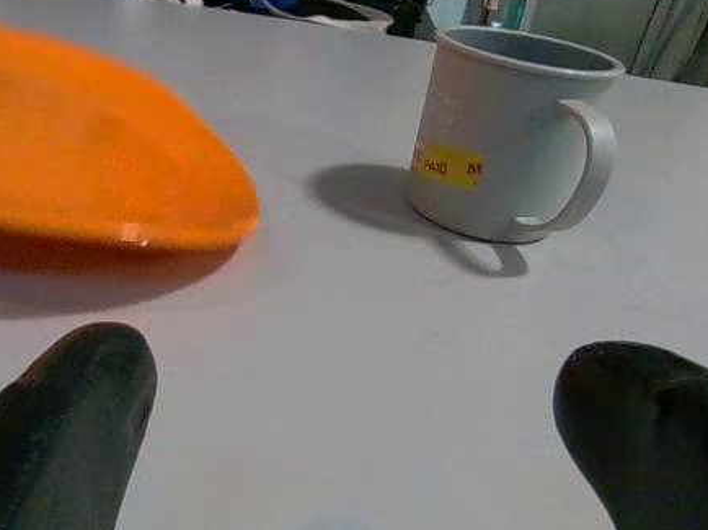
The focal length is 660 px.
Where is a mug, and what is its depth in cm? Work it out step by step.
Location: (506, 168)
Edges: (422, 118), (614, 158)
Span in pixels = √((614 − 422)² + (158 − 118)²) = 196 px
Physical span ≈ 8.2 cm
Depth = focal length × physical span ÷ span in pixels = 660 × 8.2 ÷ 196 = 27.6 cm
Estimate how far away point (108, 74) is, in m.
0.337
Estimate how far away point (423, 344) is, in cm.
21.3
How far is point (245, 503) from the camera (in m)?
0.149
